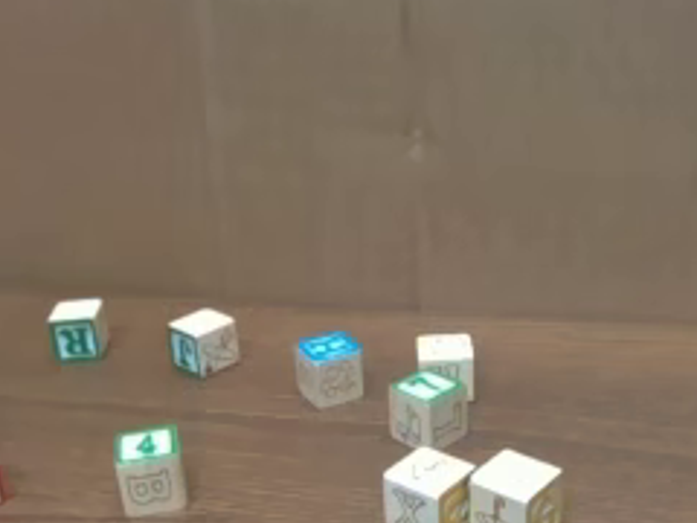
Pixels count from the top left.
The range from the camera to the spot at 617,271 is 60 cm.
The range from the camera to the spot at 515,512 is 39 cm.
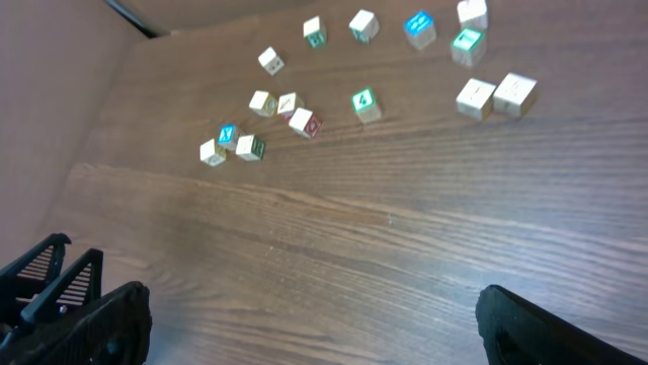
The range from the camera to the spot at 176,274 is 52 cm.
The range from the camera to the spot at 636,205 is 28 cm.
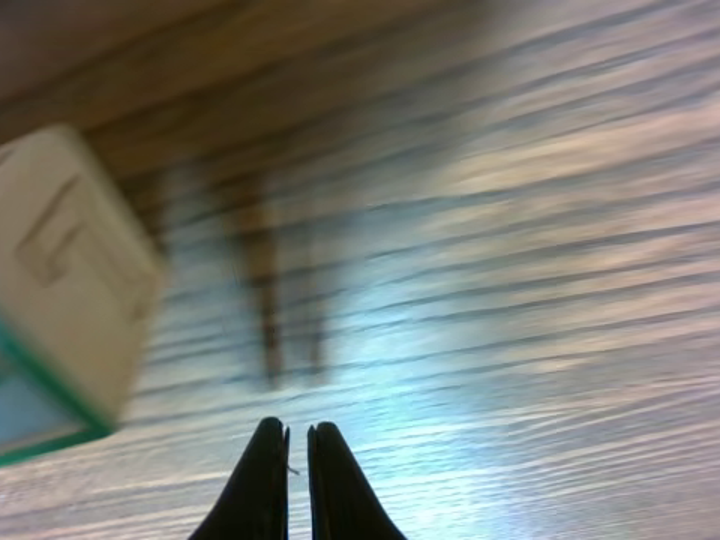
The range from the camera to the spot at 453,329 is 10 cm.
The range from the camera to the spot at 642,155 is 8 cm.
